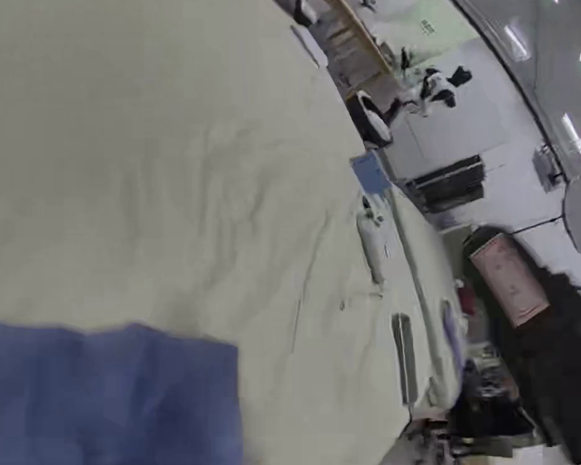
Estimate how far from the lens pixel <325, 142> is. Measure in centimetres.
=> Approximately 63.7 centimetres.
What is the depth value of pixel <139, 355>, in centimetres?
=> Approximately 15.2 centimetres.
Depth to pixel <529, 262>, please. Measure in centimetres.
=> Approximately 14.1 centimetres.
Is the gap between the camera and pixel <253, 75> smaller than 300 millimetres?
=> No.
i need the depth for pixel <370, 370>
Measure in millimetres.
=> Approximately 435 millimetres.
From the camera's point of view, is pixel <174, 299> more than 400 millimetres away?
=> No.
